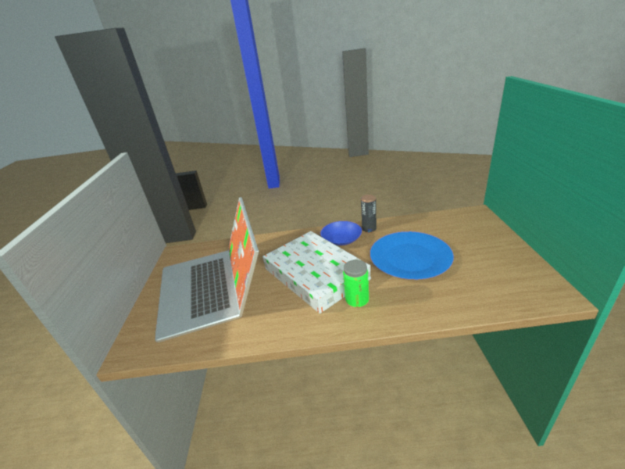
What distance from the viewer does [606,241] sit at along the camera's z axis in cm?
79.0

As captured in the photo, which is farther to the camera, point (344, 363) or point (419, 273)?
point (344, 363)

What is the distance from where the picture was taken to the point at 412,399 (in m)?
1.369

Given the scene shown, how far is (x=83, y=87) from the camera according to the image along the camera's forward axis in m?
2.014

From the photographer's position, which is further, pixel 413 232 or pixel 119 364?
pixel 413 232

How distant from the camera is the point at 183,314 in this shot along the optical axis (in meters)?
0.979

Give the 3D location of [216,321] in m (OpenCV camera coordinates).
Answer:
(-0.265, 0.242, 0.941)

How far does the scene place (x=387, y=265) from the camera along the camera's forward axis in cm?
106.4

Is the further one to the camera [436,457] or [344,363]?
[344,363]

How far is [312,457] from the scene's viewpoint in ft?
4.039

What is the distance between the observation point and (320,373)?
4.982 ft

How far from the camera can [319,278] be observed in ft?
3.213

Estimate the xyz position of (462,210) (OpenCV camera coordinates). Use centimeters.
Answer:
(57.8, -9.2, 130.3)

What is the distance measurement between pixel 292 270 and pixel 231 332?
24.9cm

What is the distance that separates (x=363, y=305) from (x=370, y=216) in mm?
381

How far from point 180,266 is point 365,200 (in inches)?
26.91

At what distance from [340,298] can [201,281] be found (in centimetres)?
45.8
